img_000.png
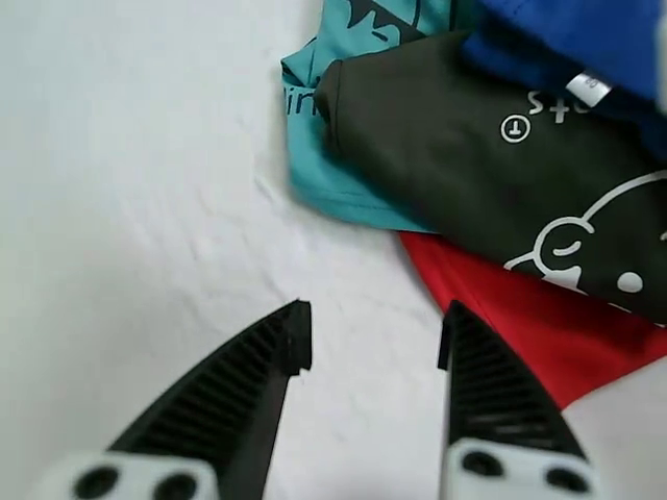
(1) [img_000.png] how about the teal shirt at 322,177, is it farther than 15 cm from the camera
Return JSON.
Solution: {"result": true}
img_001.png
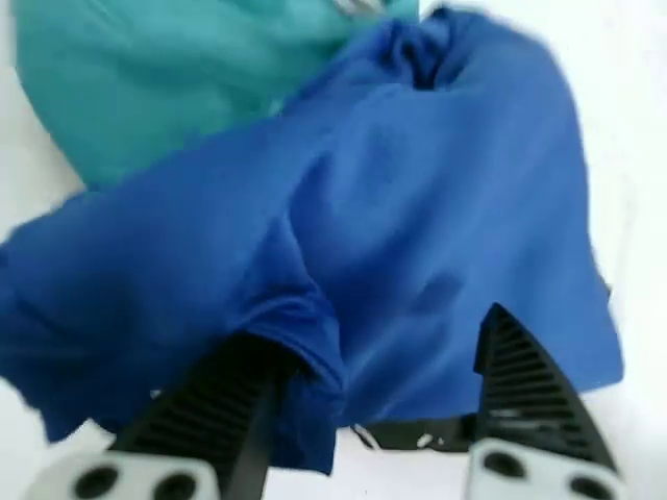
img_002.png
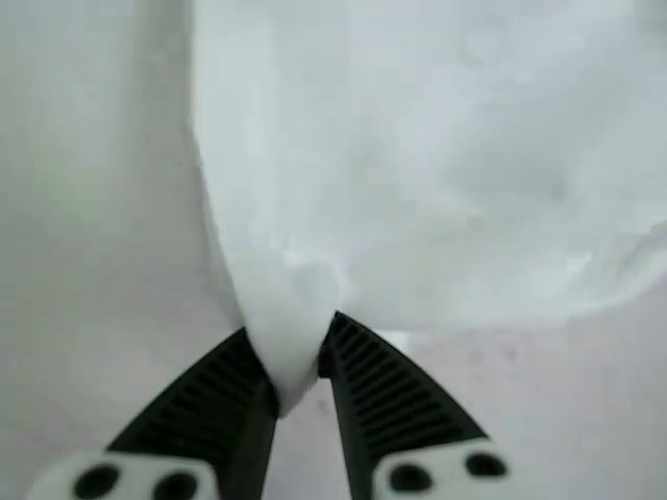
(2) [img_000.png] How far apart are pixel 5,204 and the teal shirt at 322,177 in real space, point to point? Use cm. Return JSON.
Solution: {"result_cm": 23.7}
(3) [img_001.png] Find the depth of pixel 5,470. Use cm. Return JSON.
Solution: {"result_cm": 28.1}
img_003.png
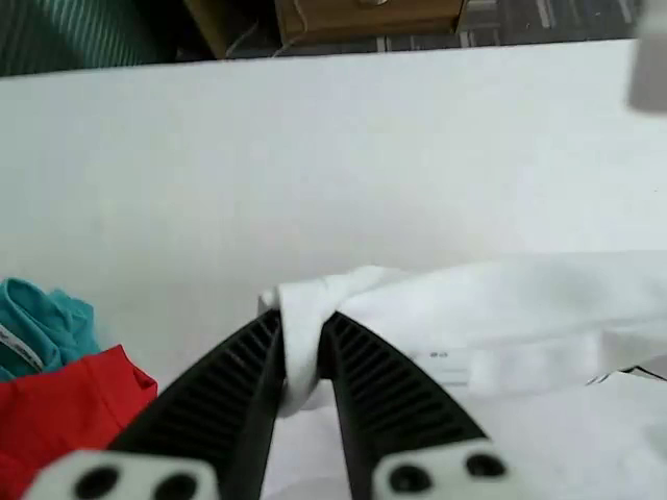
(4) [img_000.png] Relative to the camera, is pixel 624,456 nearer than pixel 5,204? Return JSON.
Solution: {"result": true}
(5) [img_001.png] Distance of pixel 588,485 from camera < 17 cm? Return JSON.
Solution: {"result": true}
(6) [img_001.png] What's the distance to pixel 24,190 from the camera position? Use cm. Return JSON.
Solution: {"result_cm": 22.3}
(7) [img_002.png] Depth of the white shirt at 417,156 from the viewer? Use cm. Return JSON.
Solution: {"result_cm": 13.7}
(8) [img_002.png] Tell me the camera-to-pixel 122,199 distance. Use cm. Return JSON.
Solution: {"result_cm": 15.2}
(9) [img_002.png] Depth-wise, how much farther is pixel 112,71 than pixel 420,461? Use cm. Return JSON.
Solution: {"result_cm": 6.3}
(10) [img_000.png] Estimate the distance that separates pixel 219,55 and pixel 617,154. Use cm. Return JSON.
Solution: {"result_cm": 23.4}
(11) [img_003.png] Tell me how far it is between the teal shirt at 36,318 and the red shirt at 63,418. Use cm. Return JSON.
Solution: {"result_cm": 8.3}
